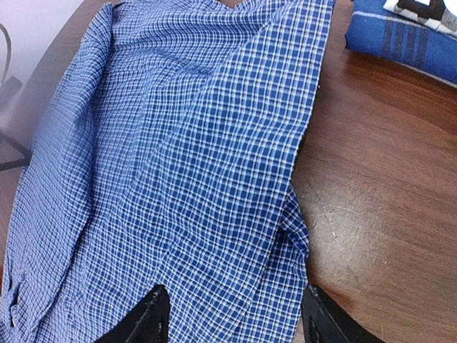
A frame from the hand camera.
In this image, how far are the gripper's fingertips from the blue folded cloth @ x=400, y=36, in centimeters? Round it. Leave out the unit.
19
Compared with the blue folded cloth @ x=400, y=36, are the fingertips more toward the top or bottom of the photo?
bottom
